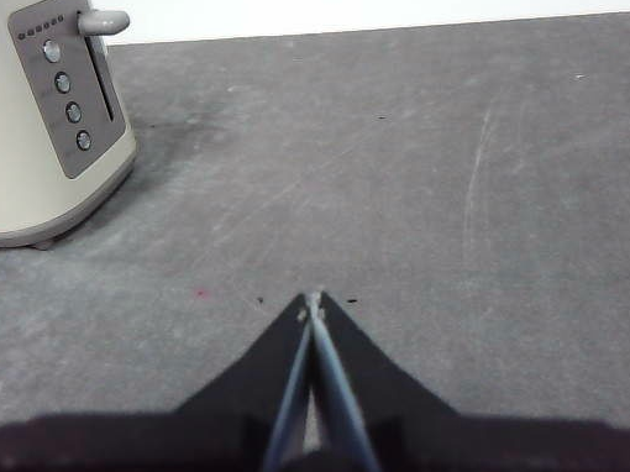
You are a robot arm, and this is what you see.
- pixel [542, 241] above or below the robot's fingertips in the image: above
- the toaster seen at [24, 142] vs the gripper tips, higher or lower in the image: higher
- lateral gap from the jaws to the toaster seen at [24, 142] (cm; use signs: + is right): -17.7
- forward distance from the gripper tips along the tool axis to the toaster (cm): 22.8
